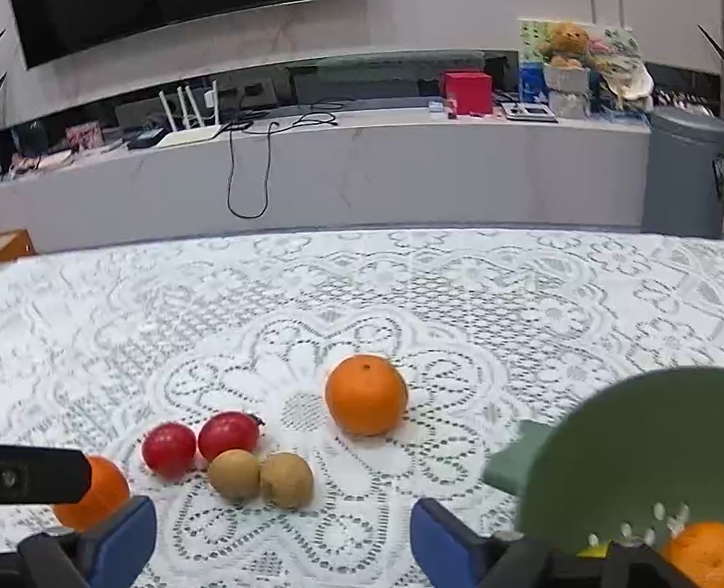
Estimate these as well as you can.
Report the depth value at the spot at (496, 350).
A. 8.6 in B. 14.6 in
B

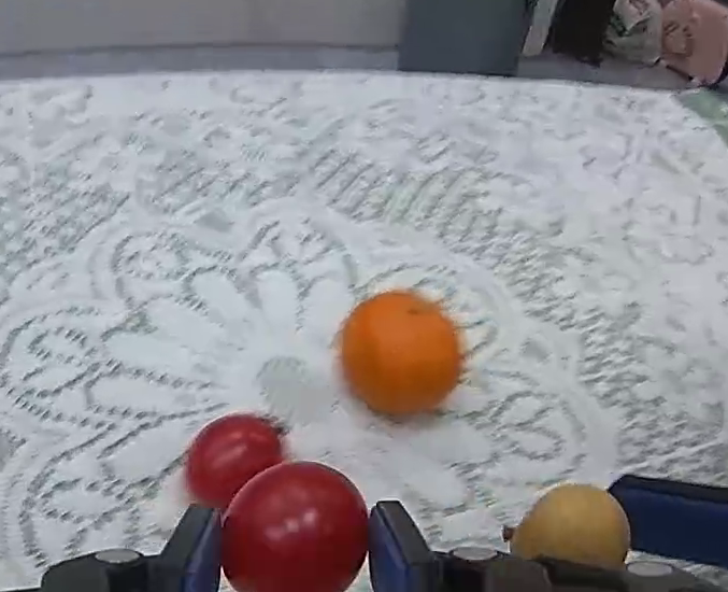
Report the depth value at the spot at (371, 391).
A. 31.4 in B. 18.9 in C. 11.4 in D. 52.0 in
C

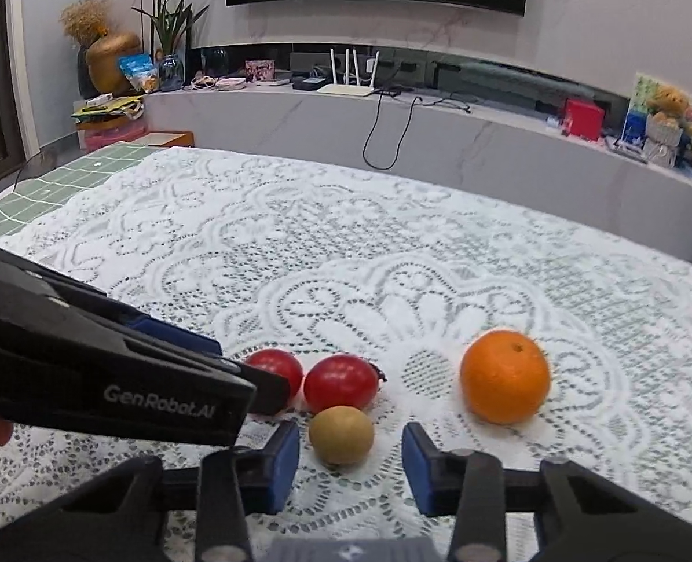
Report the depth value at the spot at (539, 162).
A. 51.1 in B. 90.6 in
A

